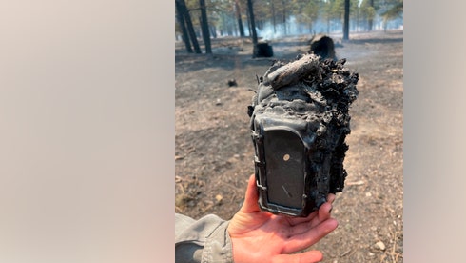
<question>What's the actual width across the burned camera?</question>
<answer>11.3 cm</answer>
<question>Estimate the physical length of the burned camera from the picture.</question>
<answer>19.4 cm</answer>
